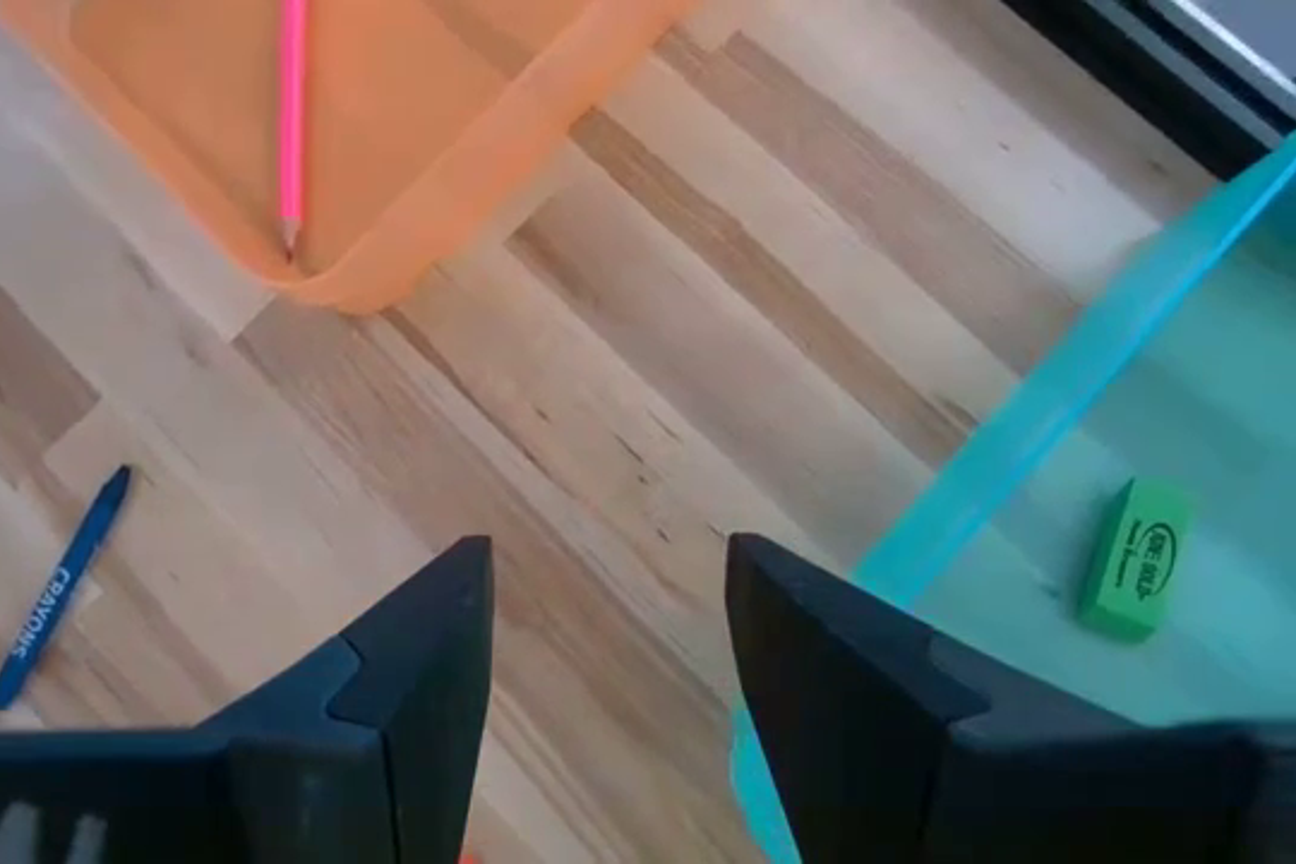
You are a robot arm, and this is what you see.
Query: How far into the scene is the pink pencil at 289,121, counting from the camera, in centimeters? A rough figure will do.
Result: About 27 cm.
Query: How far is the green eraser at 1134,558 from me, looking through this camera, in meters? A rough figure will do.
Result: About 0.24 m.
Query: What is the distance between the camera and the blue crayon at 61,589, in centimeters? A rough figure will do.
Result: About 26 cm.
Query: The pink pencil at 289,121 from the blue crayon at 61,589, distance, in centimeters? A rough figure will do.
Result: About 18 cm.
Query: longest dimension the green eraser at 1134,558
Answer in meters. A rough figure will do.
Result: About 0.05 m.
